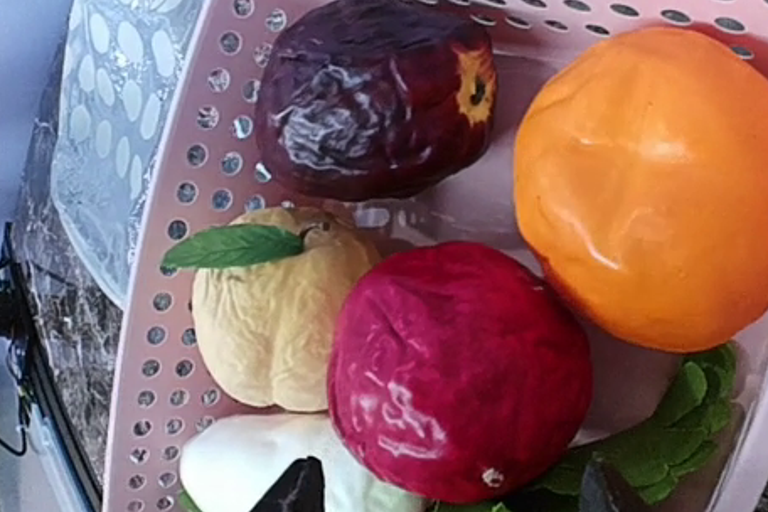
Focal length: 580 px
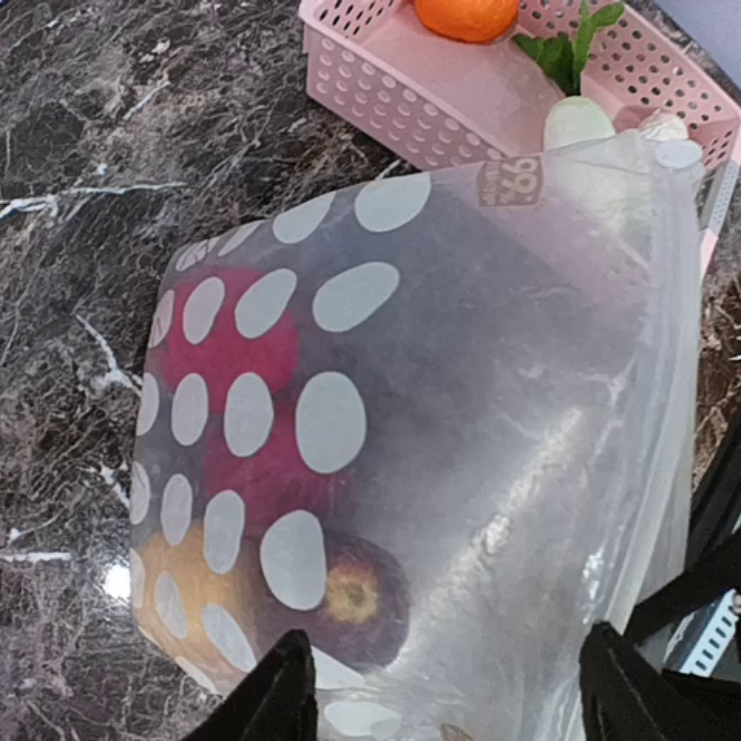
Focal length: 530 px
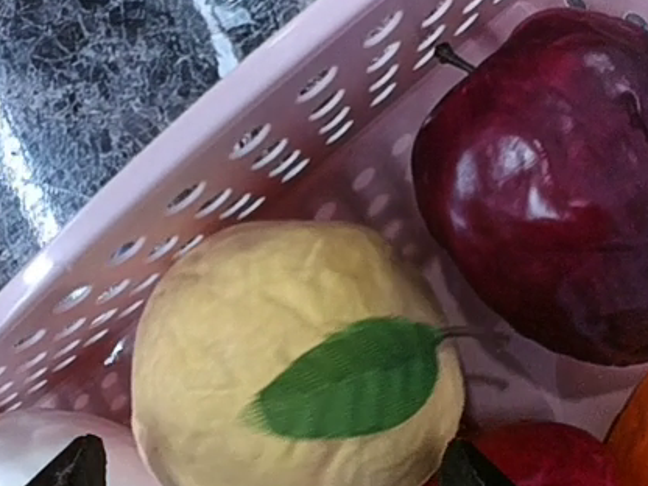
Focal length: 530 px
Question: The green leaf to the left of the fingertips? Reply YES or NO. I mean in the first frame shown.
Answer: YES.

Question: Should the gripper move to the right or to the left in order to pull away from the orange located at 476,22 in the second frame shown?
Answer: Left.

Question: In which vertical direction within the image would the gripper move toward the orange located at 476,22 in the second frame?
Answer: Up.

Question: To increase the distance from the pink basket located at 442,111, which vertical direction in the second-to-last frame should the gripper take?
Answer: Down.

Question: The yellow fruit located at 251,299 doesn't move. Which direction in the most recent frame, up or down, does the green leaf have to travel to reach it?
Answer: Up.

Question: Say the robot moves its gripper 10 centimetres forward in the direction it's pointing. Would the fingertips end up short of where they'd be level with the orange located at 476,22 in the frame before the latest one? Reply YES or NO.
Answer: YES.

